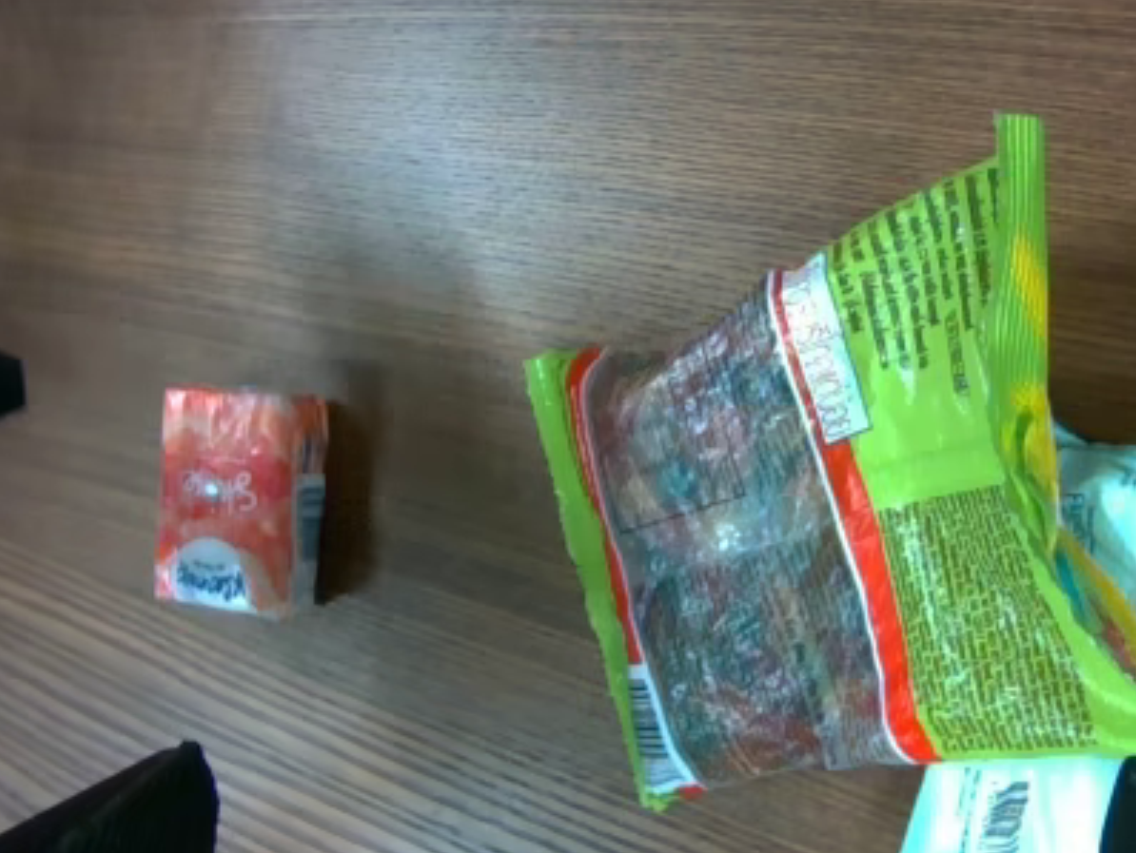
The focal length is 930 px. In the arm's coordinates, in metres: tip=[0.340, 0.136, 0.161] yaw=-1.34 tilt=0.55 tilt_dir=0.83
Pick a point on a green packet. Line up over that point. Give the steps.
Green packet: at (854, 614)
Spot straight below the gripper: (845, 618)
Error right in the image ≈ 0.002 m
Error up in the image ≈ 0.001 m
Image right, in the arm's axes = (cos(yaw), sin(yaw)) = (cos(-1.34), sin(-1.34)) = (0.229, -0.973)
Image up, in the arm's axes = (-sin(yaw), cos(yaw)) = (0.973, 0.229)
Move = error right × image right + error up × image up = 0.002 × (0.229, -0.973) + 0.001 × (0.973, 0.229) = (0.001, -0.002) m
Target = tip + move = (0.340, 0.136) + (0.001, -0.002) = (0.341, 0.134) m
Length of the move = √(0.001² + (-0.002)²) = 0.002 m
Lined up to begin with (within 0.02 m)? 0.002 < 0.02, so yes
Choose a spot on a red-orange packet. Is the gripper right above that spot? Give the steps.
Red-orange packet: at (241, 435)
Spot straight below the gripper: (845, 618)
Error right in the image ≈ -0.195 m
Error up in the image ≈ 0.047 m
Image right, in the arm's axes = (cos(yaw), sin(yaw)) = (cos(-1.34), sin(-1.34)) = (0.229, -0.973)
Image up, in the arm's axes = (-sin(yaw), cos(yaw)) = (0.973, 0.229)
Move = error right × image right + error up × image up = -0.195 × (0.229, -0.973) + 0.047 × (0.973, 0.229) = (0.001, 0.200) m
Target = tip + move = (0.340, 0.136) + (0.001, 0.200) = (0.341, 0.336) m
Length of the move = √(0.001² + 0.200²) = 0.200 m
Lined up (within 0.02 m)? 0.200 ≥ 0.02, so no
